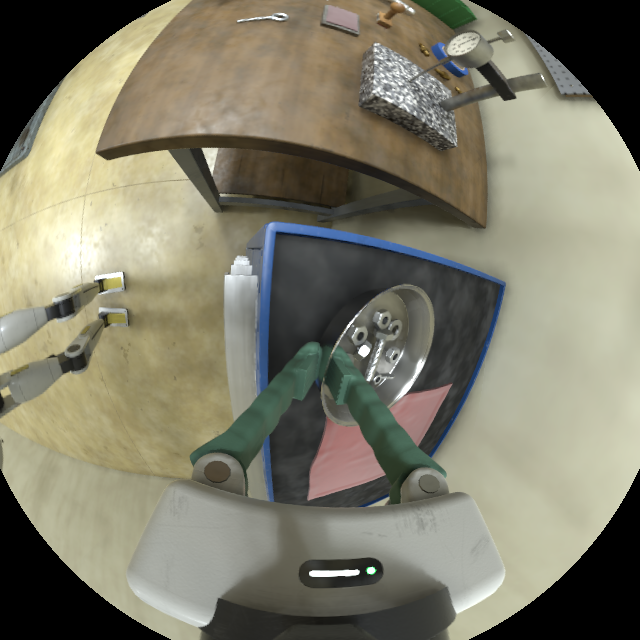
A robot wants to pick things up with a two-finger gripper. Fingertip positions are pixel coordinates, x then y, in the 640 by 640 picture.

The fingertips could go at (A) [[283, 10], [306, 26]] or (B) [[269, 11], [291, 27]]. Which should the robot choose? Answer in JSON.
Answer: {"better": "B", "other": "misses"}

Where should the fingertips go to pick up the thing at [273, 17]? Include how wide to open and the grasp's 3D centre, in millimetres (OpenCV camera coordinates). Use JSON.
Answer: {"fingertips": [[266, 15], [288, 24]], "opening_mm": 50, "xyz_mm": [-67, -470, 69]}

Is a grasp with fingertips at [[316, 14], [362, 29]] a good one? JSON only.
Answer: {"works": true}

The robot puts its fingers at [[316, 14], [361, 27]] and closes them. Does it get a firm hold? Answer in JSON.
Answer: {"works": true}

